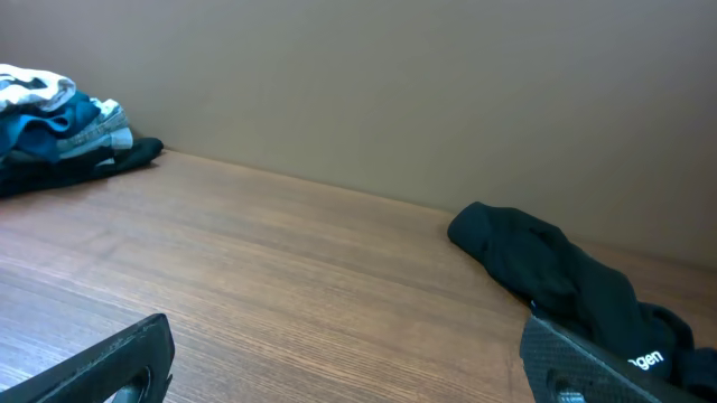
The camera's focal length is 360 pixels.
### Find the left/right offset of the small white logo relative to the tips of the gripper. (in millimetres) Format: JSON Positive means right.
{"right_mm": 258}

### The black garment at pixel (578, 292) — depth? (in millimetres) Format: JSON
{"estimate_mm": 361}

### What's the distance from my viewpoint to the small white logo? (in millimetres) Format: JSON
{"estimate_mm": 312}

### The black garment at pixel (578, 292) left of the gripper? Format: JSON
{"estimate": false}

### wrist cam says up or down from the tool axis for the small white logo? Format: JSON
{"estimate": "down"}

